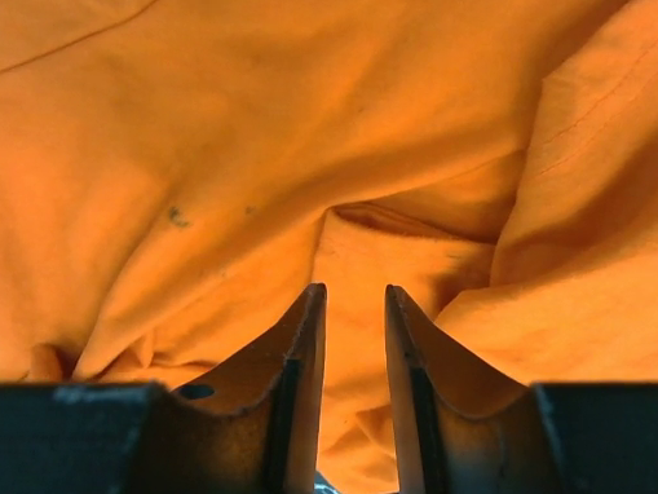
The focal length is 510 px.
Tell me: point (389, 223) or point (363, 388), which is nearer the camera? Use a full sentence.
=> Comparing point (389, 223) and point (363, 388), the smaller distance from the camera belongs to point (389, 223).
I need to know: is point (379, 420) nearer the camera than point (416, 180) is?
=> no
Estimate depth: point (539, 155). Use a full sentence.
=> Looking through the camera, point (539, 155) is about 5.4 inches away.
Distance between point (389, 223) and point (539, 155) please
Use a full sentence.
=> The estimated distance from point (539, 155) to point (389, 223) is 2.1 inches.
Measured from the camera, is point (212, 338) farther than point (281, 180)?
=> yes
I'm wondering how far point (212, 338) is from point (416, 180). Use a full sentence.
=> The Euclidean distance from point (416, 180) to point (212, 338) measures 5.2 inches.
Now find how far point (379, 420) is from point (281, 180). Use a full sentence.
=> The real-world distance between point (281, 180) and point (379, 420) is approximately 5.2 inches.
